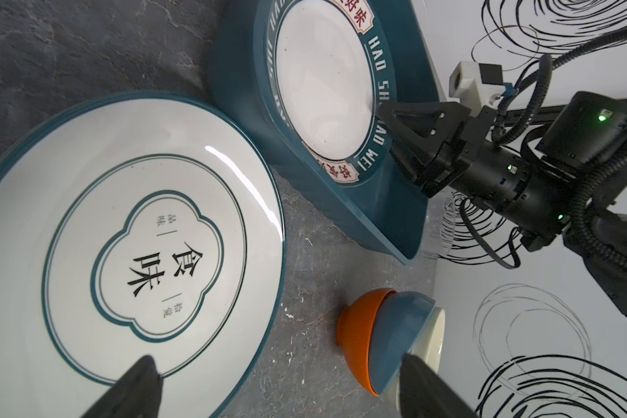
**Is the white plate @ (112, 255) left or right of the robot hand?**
Left.

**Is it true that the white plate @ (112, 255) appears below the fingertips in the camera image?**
No.

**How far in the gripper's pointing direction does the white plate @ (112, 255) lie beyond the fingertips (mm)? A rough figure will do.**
77 mm.

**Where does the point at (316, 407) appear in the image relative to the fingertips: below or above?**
Below.

